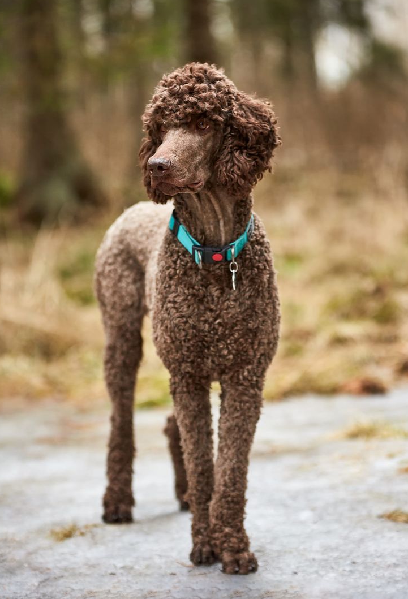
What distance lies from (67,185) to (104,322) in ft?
27.4

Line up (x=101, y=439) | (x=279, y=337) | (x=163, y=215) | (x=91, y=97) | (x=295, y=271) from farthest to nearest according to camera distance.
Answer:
(x=91, y=97) → (x=295, y=271) → (x=101, y=439) → (x=163, y=215) → (x=279, y=337)

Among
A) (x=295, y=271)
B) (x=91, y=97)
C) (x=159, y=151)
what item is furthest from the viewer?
(x=91, y=97)

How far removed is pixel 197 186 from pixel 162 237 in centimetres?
69

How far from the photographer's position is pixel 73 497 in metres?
4.05

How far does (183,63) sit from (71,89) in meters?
2.21

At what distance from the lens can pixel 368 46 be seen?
53.6 feet

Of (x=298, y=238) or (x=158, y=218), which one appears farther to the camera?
(x=298, y=238)

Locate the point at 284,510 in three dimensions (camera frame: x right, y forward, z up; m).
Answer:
(0.38, 3.53, -0.98)

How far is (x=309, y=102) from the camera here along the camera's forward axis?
14345 mm

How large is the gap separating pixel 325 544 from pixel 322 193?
31.7 ft

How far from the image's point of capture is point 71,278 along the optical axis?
939cm

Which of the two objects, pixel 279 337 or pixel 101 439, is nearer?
pixel 279 337

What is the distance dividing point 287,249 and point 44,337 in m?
3.74

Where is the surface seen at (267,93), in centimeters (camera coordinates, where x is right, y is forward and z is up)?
(135, 1601, 435)

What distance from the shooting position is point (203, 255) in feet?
9.36

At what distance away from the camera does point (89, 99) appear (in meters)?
20.5

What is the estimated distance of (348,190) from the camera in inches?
474

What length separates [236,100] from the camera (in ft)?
8.99

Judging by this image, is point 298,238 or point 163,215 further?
point 298,238

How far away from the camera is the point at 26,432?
5.54m

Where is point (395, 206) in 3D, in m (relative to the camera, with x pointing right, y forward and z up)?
(2.56, 10.19, 1.25)

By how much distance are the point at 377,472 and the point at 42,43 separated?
9271mm
